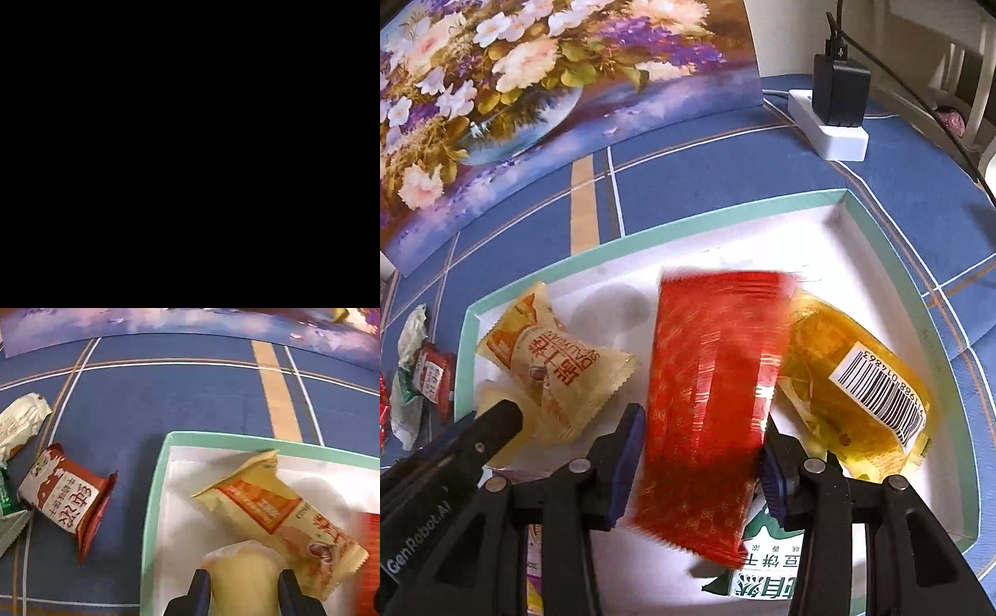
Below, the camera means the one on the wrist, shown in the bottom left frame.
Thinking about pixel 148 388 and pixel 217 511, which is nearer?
pixel 217 511

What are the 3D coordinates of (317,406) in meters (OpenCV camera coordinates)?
(0.127, -0.063, 0.237)

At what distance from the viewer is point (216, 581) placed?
110 millimetres

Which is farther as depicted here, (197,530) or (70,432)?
(70,432)

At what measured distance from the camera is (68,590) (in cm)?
13.7

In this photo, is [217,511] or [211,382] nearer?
[217,511]

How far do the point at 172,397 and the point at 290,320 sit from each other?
189 millimetres

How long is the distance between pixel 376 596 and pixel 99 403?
26.3cm

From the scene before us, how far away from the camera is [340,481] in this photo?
0.602ft

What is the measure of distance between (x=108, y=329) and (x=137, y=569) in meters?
0.287

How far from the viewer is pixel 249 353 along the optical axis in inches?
10.97

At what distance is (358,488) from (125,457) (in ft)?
0.635

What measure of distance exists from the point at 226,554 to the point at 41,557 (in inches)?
5.11

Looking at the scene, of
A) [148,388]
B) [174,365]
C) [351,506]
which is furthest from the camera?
[174,365]

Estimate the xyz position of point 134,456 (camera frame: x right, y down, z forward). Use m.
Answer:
(-0.043, -0.005, 0.192)

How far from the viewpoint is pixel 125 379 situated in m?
0.243

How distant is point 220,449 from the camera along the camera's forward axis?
0.174 m

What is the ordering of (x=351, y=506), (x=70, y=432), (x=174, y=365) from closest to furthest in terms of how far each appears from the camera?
(x=351, y=506), (x=70, y=432), (x=174, y=365)

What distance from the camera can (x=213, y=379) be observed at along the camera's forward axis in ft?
0.806

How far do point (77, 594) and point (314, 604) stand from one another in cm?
13.9

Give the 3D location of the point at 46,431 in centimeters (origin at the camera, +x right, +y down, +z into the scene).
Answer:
(-13.3, -3.3, 20.7)

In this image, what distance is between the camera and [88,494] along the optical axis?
0.147 metres

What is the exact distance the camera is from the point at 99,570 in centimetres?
14.6
